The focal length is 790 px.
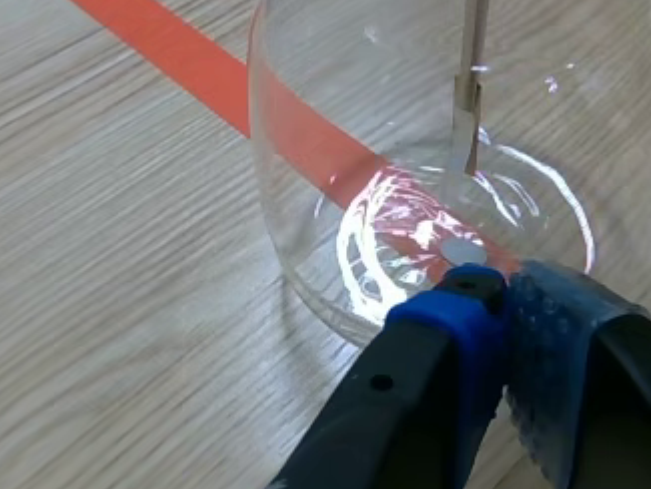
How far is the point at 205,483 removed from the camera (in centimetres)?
17.6

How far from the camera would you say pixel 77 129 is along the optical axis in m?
0.244

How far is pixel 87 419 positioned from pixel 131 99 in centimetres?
10.4

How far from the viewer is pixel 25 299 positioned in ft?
0.689

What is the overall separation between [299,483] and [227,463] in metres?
0.111

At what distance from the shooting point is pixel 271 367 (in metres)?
0.192

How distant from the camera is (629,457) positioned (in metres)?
0.088

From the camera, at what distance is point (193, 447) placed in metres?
0.182

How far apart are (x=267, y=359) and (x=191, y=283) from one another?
0.031 metres

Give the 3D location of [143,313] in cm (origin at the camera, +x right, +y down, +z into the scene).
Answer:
(-4.5, 1.7, 20.4)

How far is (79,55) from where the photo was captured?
26.4cm

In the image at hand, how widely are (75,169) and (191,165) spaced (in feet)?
0.107

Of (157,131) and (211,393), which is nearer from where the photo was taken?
(211,393)

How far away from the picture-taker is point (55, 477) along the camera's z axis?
0.181 meters

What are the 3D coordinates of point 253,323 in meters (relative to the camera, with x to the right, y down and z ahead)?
(-0.017, 0.020, 0.199)

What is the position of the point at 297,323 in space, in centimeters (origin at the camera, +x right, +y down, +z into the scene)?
(-0.6, 2.0, 19.8)

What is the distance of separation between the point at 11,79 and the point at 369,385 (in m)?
0.209

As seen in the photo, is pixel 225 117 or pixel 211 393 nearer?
pixel 211 393

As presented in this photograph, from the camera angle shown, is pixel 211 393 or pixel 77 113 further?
pixel 77 113

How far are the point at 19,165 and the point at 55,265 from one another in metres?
0.039

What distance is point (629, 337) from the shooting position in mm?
93
